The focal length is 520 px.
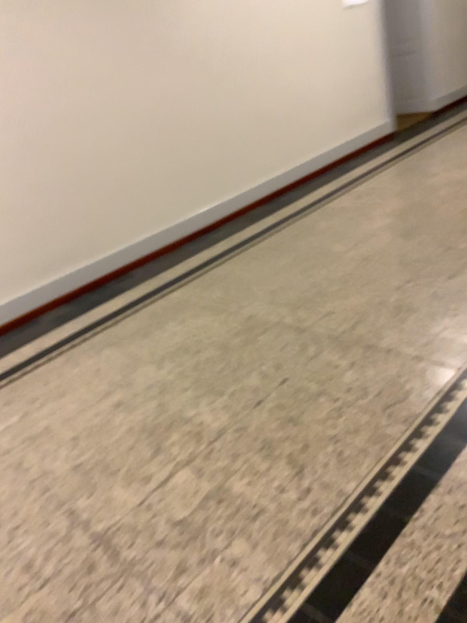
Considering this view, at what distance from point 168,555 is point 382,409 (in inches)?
37.9

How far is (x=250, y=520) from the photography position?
1696 millimetres

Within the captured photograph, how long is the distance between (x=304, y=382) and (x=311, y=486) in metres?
0.62

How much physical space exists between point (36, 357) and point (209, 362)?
3.93 feet

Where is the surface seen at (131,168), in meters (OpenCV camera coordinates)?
(-0.81, -1.09, 4.18)

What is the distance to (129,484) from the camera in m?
1.98

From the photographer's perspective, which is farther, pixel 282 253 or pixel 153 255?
pixel 153 255

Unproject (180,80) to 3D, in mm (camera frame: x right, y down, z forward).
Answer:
(-437, -1873, 4355)

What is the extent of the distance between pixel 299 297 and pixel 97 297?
160cm

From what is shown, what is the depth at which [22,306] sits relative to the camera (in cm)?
373

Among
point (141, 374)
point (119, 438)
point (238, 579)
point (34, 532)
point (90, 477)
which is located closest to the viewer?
point (238, 579)

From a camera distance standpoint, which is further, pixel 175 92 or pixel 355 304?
pixel 175 92

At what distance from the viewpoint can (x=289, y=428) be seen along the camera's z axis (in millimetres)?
2059

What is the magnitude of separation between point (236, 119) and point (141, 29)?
116cm

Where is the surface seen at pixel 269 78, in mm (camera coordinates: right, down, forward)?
(352, -2119, 4875)

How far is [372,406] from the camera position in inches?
81.4

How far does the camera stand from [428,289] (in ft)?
9.22

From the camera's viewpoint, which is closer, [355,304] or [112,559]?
[112,559]

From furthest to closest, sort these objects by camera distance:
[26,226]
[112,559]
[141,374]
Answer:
[26,226]
[141,374]
[112,559]

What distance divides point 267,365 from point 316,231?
183cm

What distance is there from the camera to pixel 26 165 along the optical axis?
3.58 metres

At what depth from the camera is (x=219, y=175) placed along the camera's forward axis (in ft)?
15.8

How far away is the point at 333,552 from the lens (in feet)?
4.99
